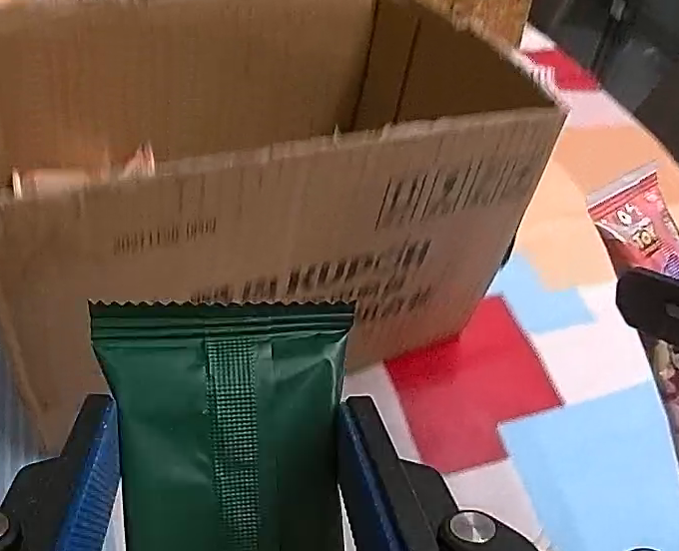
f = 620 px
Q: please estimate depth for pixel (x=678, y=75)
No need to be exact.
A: Maybe 65 centimeters.
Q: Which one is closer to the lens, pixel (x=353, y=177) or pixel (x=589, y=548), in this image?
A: Pixel (x=353, y=177) sits closer.
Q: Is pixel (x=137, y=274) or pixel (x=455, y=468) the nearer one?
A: Pixel (x=137, y=274) is nearer.
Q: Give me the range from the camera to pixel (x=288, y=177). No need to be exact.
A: 19 centimeters, roughly.
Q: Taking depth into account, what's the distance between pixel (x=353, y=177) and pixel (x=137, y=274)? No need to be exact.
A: Estimated: 8 centimeters.
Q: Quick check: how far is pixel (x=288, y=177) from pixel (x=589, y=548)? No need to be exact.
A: It's about 23 centimeters.
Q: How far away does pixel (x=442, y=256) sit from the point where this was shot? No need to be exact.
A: Pixel (x=442, y=256) sits about 27 centimeters away.
